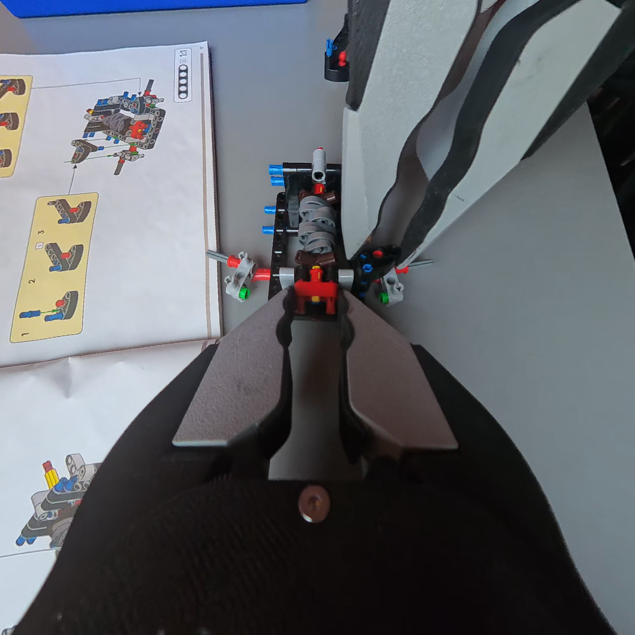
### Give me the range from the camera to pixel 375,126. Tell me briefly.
It's roughly 9.2 cm from the lens.

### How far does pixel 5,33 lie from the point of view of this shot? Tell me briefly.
23.5 cm.

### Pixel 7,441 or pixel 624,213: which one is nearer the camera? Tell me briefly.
Closer: pixel 7,441

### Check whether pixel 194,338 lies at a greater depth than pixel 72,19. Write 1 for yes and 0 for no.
0

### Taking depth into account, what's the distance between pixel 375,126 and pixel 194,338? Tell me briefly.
About 13.5 cm.

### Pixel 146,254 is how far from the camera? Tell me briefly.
I'd estimate 16.9 cm.

